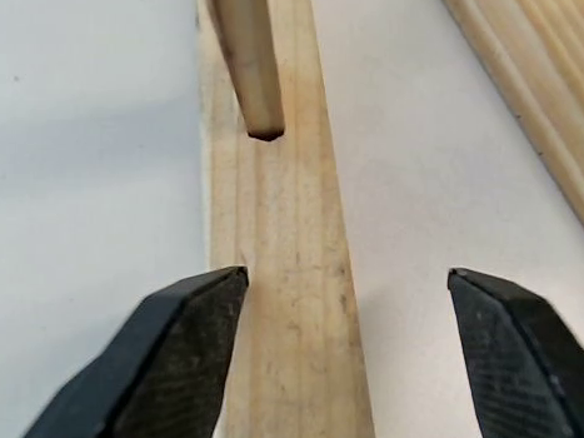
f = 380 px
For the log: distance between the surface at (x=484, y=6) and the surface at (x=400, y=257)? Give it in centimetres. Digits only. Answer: 11
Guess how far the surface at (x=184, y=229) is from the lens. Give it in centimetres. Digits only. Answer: 12
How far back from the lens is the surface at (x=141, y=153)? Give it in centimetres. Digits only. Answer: 13
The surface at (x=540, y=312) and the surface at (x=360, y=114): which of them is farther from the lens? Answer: surface at (x=360, y=114)
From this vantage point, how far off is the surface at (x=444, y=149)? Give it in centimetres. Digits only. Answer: 14
